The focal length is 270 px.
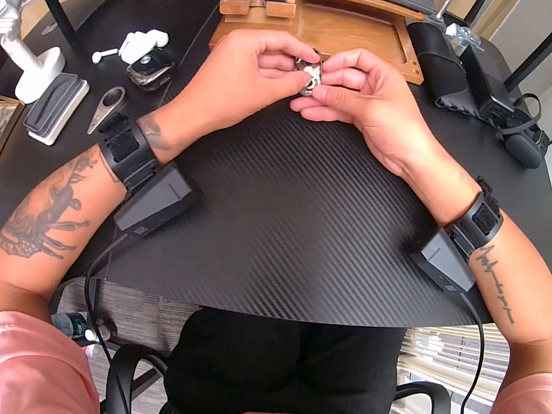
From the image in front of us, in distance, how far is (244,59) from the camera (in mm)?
188

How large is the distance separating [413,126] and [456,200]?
0.237 feet

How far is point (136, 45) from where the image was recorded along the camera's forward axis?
0.28 meters

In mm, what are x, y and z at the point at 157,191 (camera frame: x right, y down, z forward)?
(-92, -13, 191)

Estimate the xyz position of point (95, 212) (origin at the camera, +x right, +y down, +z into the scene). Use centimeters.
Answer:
(-15.4, 0.3, 19.0)

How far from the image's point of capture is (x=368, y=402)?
35.8 centimetres

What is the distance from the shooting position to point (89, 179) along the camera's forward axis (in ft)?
0.57

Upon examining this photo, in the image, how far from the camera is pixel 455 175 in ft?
0.60

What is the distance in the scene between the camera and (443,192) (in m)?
0.19

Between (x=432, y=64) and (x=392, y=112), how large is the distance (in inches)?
8.17

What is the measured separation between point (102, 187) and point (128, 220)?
3.6 cm

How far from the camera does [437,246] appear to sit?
0.18 meters

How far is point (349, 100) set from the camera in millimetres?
205

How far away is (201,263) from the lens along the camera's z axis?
0.24m

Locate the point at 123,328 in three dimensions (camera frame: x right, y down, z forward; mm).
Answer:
(-619, 474, 851)

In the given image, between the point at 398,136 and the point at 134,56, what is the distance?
1.069ft
